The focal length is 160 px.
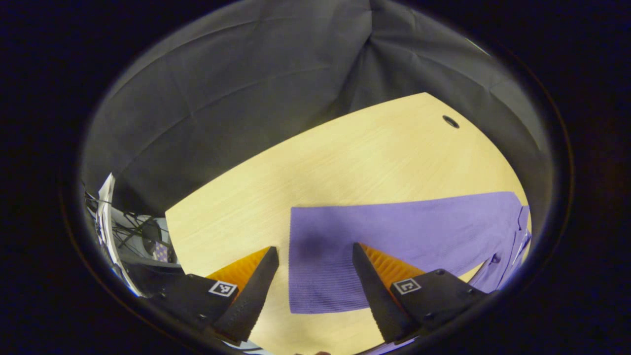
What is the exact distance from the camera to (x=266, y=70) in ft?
1.407

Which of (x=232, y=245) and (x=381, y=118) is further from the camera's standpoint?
(x=381, y=118)

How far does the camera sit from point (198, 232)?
6.48 inches

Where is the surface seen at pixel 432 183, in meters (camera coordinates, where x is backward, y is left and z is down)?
(-0.199, -0.185, 0.005)

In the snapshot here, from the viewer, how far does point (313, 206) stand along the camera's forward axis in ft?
0.618

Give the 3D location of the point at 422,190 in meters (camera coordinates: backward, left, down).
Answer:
(-0.194, -0.158, 0.017)

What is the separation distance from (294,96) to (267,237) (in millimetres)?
648

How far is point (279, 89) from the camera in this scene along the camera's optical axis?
0.524 m

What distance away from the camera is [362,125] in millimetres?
276

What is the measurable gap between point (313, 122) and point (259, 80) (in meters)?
0.388

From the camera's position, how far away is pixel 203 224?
0.173 meters

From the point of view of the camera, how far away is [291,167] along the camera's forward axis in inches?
8.76

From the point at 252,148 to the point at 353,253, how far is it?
0.641 m

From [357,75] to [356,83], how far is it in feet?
0.199

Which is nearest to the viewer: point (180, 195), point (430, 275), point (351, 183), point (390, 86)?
point (430, 275)

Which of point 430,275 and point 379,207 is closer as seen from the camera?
point 430,275

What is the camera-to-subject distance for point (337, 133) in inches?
10.39

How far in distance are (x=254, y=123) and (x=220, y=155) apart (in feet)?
0.665

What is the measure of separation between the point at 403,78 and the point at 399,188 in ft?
2.553

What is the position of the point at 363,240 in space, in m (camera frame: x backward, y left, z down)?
(-0.160, -0.054, 0.076)

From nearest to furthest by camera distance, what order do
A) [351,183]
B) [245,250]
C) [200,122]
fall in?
1. [245,250]
2. [351,183]
3. [200,122]

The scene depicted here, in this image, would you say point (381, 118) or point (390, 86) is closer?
point (381, 118)

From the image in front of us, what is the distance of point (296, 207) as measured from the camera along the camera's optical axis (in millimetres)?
188
